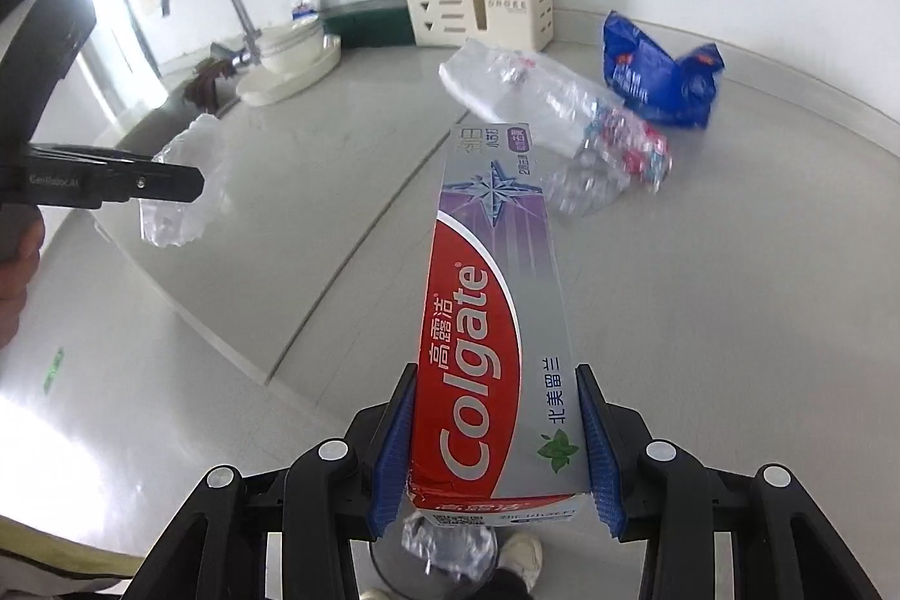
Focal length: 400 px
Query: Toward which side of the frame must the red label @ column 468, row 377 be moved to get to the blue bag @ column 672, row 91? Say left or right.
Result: Right.
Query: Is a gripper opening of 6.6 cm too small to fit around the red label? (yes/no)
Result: No.
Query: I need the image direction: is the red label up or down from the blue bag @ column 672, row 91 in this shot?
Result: Down.
